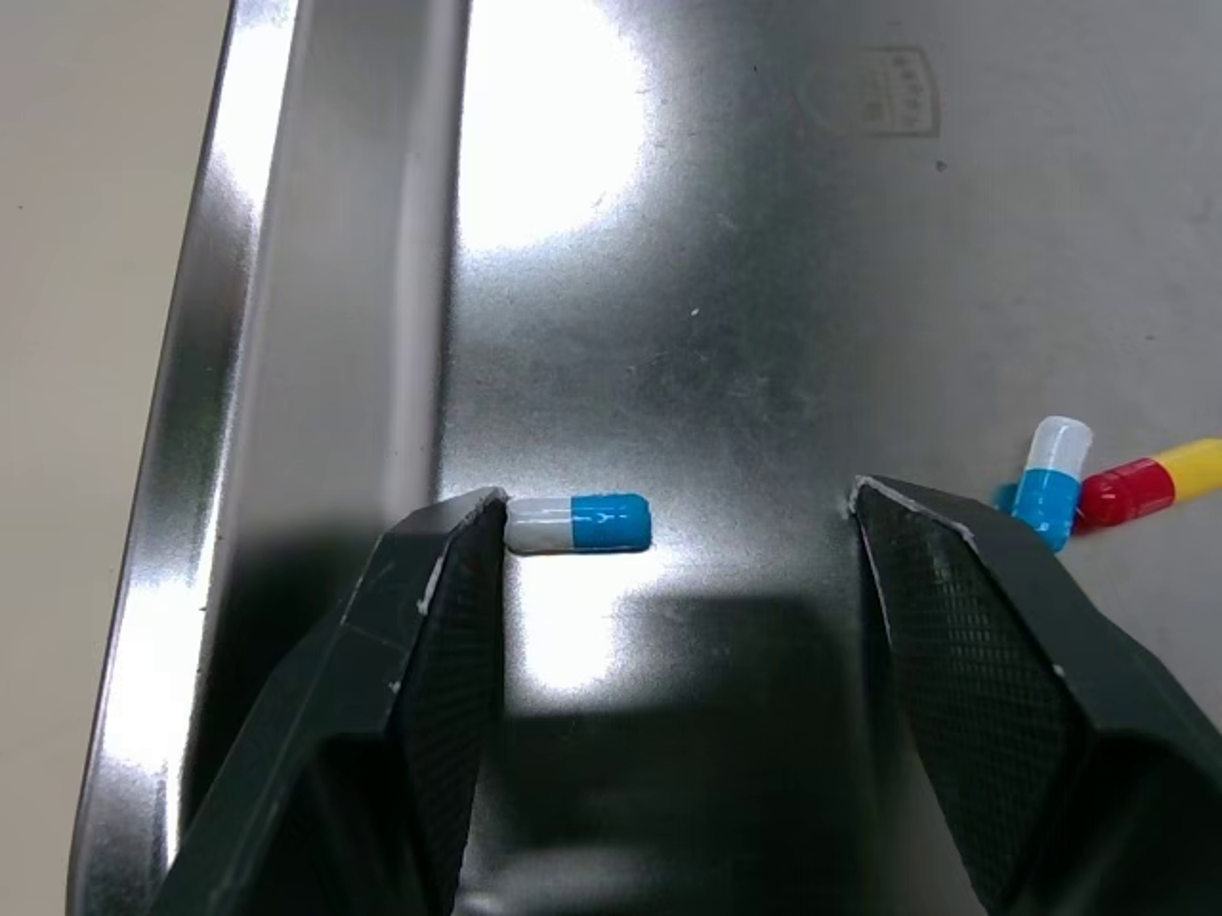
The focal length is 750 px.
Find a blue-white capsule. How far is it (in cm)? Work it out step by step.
Location: (608, 523)
Edges: (506, 523), (650, 523)
Size in pixels = 650 - 506 = 144 px
Real size ≈ 1.9 cm
Depth = focal length · real size / size in pixels = 750 · 1.9 / 144 = 9.9 cm
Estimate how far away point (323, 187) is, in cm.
10.0
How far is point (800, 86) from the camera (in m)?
0.125
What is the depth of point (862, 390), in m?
0.107
